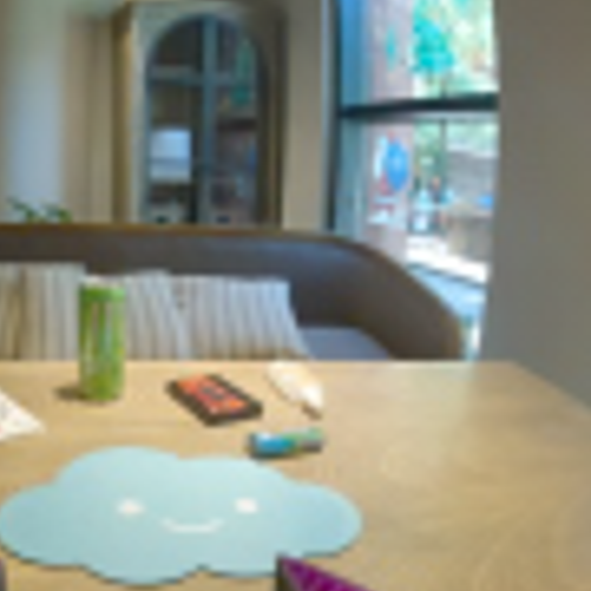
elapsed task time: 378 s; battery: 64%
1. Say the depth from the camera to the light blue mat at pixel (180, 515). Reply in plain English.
0.46 m from the camera.
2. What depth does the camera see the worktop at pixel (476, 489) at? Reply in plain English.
About 0.57 m from the camera.
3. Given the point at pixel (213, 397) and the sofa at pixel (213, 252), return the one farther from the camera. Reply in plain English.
I think the sofa.
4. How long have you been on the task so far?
378 seconds
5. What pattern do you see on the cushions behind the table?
The cushions have vertical stripes.
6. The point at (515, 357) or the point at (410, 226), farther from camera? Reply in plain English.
the point at (410, 226)
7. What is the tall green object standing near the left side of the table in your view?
A green can
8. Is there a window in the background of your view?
Yes, there is.
